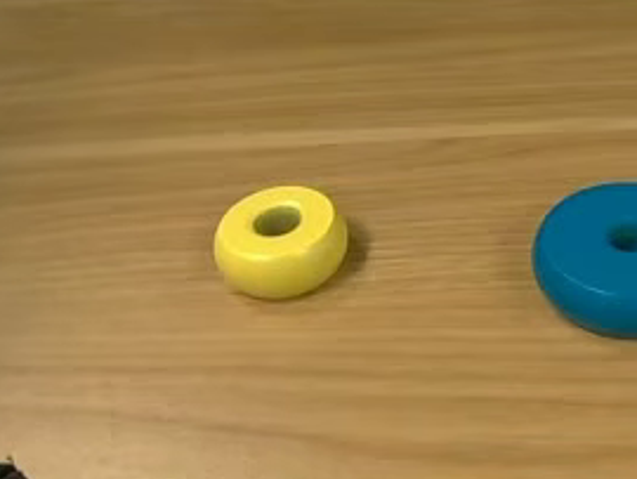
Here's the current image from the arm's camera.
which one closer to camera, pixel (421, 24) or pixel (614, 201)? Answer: Pixel (614, 201).
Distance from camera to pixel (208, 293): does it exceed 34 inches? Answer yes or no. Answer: No.
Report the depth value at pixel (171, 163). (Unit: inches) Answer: Around 16.9 inches.
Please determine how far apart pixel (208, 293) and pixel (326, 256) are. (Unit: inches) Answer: Around 1.9 inches.
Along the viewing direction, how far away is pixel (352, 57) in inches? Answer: Around 18.9 inches.
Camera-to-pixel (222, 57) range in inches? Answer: Around 19.8 inches.
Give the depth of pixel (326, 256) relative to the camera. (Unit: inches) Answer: Around 13.3 inches.
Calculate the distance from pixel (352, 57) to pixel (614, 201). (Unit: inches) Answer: Around 7.9 inches.
